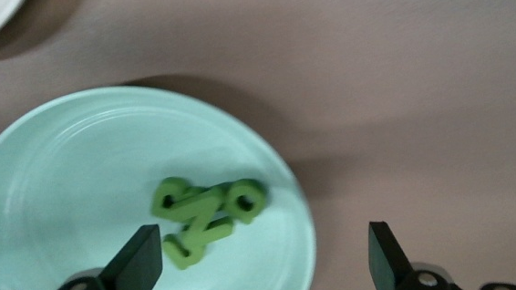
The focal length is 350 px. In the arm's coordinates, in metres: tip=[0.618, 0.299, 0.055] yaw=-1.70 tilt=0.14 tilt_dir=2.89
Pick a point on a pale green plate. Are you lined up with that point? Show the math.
Pale green plate: pixel (83, 161)
Spot straight below the gripper: (271, 176)
Offset right in the image ≈ -0.115 m
Offset up in the image ≈ 0.010 m
Image right, in the arm's axes = (cos(yaw), sin(yaw)) = (cos(-1.70), sin(-1.70)) = (-0.129, -0.992)
Image up, in the arm's axes = (-sin(yaw), cos(yaw)) = (0.992, -0.129)
Move = offset right * image right + offset up * image up = -0.115 * (-0.129, -0.992) + 0.010 * (0.992, -0.129) = (0.025, 0.113) m
Target = tip + move = (0.618, 0.299) + (0.025, 0.113) = (0.643, 0.412) m
Length of the move = sqrt(0.025^2 + 0.113^2) = 0.116 m
Lined up (within 0.02 m)? 0.116 >= 0.02, so no
